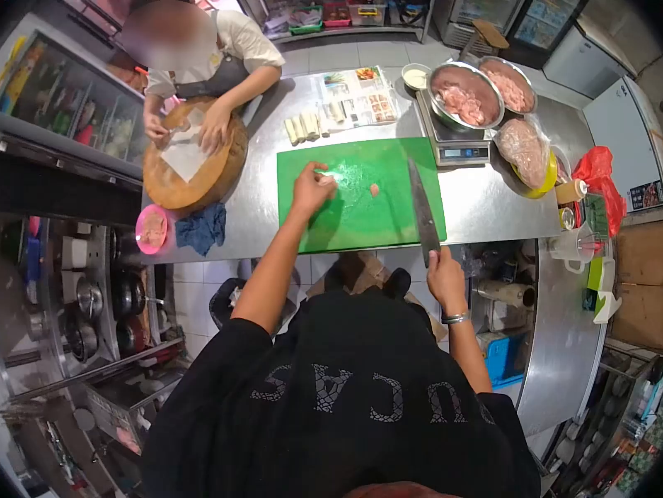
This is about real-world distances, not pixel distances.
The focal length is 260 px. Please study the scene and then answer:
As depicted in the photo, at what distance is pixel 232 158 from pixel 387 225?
0.46m

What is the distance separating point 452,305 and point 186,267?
5.505 feet

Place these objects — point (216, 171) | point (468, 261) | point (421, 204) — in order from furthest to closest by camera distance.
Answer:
point (468, 261) → point (216, 171) → point (421, 204)

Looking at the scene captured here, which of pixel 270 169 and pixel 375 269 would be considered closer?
pixel 270 169

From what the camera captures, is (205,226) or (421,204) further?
(205,226)

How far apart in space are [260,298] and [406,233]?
0.39 metres

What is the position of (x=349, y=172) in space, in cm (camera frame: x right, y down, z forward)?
(4.9, -20.2, 65.5)

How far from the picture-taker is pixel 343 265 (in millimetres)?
1421

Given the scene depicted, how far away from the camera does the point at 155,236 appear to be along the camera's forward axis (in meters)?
0.70

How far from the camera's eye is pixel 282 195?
0.68 m

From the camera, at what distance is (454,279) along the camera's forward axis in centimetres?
45.8

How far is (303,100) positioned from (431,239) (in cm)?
54.9

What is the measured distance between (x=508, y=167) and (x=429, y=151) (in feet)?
0.83

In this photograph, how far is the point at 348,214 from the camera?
64.8 cm

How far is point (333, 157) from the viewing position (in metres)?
0.67

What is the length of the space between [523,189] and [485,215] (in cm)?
17.7

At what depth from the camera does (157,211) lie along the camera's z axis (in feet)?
2.32

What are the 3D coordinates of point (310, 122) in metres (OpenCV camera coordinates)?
(-0.057, -0.361, 0.667)

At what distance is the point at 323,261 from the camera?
1458 mm

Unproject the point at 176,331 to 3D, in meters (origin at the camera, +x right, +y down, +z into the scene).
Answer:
(-1.100, 0.590, 1.512)

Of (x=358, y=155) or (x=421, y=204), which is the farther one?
(x=358, y=155)

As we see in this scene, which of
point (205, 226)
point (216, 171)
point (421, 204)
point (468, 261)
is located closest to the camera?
point (421, 204)

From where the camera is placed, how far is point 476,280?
122.8cm
